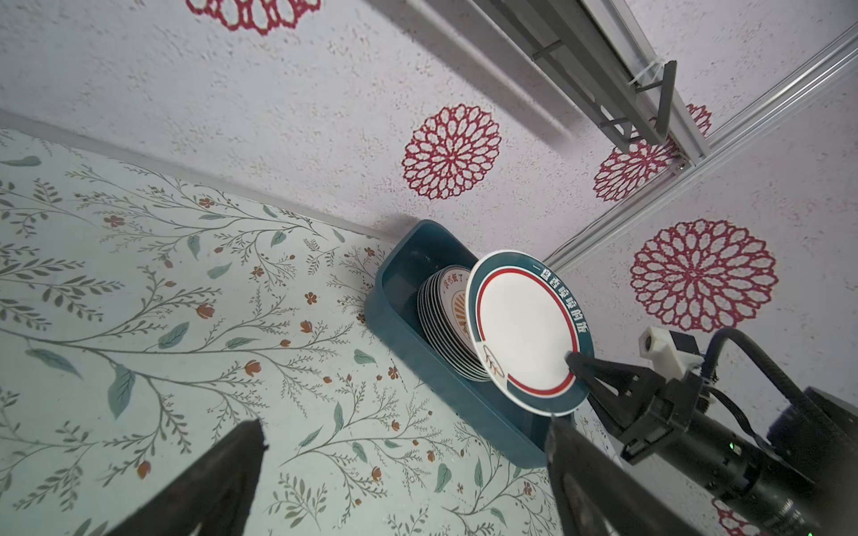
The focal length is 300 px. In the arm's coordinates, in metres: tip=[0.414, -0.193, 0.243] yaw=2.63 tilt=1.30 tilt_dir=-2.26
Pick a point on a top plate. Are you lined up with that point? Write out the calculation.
Top plate: at (525, 315)
Spot straight below the gripper: (237, 526)
Error right in the image ≈ 0.241 m
Error up in the image ≈ 0.189 m
Image right, in the arm's axes = (cos(yaw), sin(yaw)) = (cos(2.63), sin(2.63)) = (-0.872, 0.490)
Image up, in the arm's axes = (-sin(yaw), cos(yaw)) = (-0.490, -0.872)
Move = error right × image right + error up × image up = 0.241 × (-0.872, 0.490) + 0.189 × (-0.490, -0.872) = (-0.303, -0.047) m
New position = tip + move = (0.414, -0.193) + (-0.303, -0.047) = (0.111, -0.240) m
Length of the move = √((-0.303)² + (-0.047)²) = 0.307 m
Lined up (within 0.02 m)? 0.307 ≥ 0.02, so no
